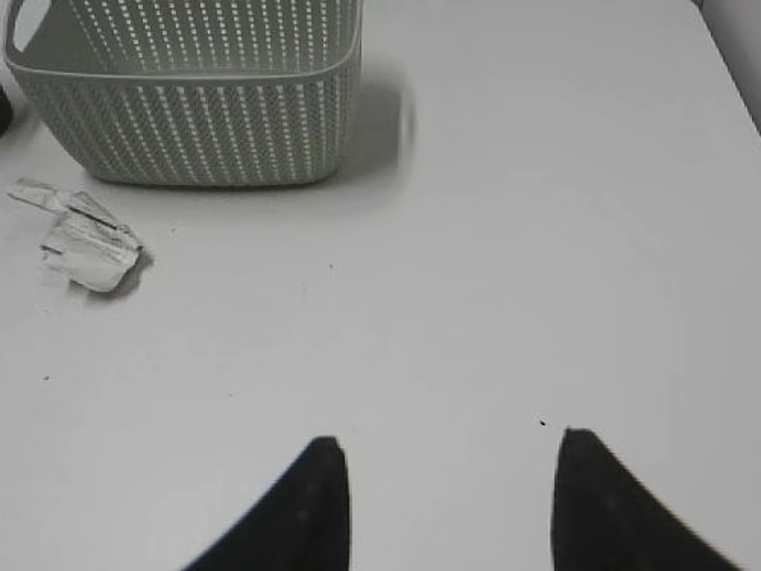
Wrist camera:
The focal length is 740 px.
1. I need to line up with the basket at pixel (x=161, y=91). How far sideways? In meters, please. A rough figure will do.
0.16 m left
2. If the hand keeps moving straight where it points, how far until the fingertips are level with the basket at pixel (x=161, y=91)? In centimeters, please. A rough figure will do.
Roughly 34 cm
